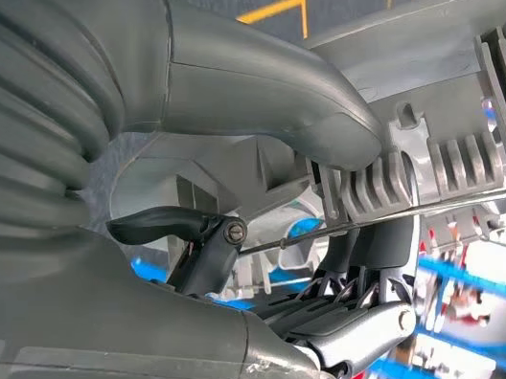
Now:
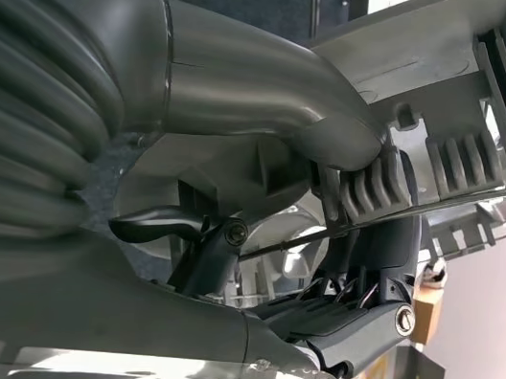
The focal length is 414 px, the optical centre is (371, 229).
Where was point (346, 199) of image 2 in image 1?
moved
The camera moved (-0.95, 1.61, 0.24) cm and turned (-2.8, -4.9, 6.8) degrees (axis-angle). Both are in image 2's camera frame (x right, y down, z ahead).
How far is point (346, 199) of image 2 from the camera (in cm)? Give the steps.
In image 1: it moved, so can't triangulate
Estimated depth: about 12.1 cm
